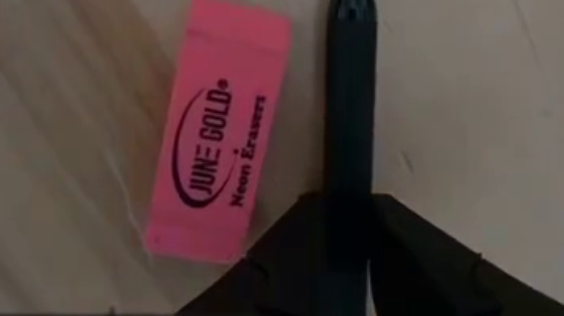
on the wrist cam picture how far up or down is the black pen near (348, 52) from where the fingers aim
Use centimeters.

Up: 3.8cm.

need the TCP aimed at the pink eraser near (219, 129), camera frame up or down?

Up.

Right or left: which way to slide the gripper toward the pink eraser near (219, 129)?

Left.

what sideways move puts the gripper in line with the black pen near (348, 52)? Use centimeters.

Left: 0.3cm.

